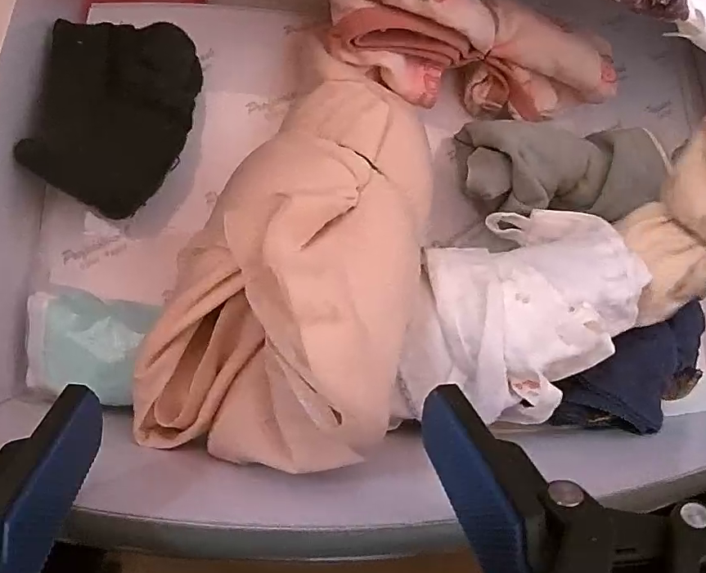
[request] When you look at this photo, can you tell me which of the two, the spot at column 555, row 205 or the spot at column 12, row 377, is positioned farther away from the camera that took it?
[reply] The spot at column 555, row 205.
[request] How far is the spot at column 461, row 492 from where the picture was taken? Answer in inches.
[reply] 3.5 inches.
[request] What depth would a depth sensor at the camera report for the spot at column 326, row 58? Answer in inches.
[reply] 8.2 inches.
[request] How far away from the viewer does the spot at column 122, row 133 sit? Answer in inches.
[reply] 6.9 inches.
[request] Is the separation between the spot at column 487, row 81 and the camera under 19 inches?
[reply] Yes.
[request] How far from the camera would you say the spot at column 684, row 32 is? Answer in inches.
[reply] 8.0 inches.
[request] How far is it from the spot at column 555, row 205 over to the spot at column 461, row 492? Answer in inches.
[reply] 6.6 inches.
